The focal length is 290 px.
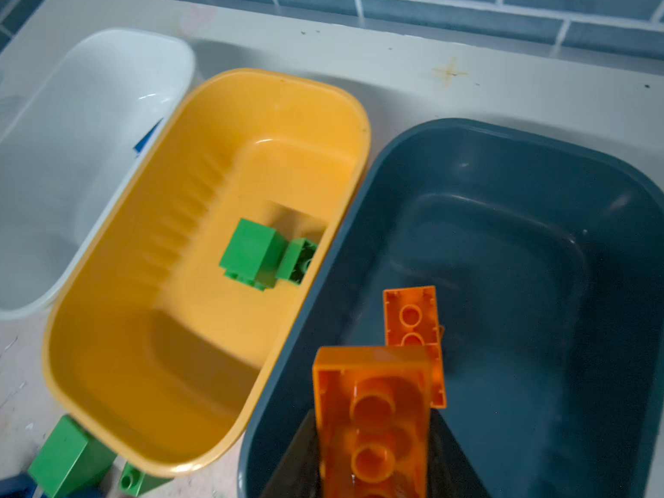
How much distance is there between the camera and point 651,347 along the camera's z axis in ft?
0.368

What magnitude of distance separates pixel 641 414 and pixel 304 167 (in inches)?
10.44

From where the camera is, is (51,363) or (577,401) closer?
(577,401)

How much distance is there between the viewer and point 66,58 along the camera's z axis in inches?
12.50

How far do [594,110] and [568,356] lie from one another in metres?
0.188

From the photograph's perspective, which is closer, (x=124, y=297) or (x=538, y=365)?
(x=538, y=365)

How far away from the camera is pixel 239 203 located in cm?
28.2

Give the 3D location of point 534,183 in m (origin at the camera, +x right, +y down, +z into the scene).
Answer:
(0.131, -0.039, 0.173)

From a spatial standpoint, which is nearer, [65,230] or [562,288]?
[562,288]

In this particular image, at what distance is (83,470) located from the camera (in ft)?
0.740

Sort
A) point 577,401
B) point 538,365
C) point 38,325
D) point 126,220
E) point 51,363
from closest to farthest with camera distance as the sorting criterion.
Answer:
point 577,401
point 538,365
point 51,363
point 126,220
point 38,325

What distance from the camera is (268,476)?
0.159m

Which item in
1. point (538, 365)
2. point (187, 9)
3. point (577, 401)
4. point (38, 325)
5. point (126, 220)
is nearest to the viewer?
point (577, 401)

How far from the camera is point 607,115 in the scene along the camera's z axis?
0.685ft

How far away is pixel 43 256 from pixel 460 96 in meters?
0.402

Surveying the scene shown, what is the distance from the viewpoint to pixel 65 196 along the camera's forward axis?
33.3 centimetres

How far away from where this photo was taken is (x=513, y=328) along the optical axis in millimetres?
179

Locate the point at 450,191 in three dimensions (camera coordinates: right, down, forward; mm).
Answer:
(92, -41, 214)

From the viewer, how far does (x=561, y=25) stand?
0.249m

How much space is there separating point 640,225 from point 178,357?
12.71 inches

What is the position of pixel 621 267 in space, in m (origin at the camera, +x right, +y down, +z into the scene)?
(0.166, 0.010, 0.146)

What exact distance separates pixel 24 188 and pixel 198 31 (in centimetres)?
24.8

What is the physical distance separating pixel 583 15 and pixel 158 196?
1.270 ft
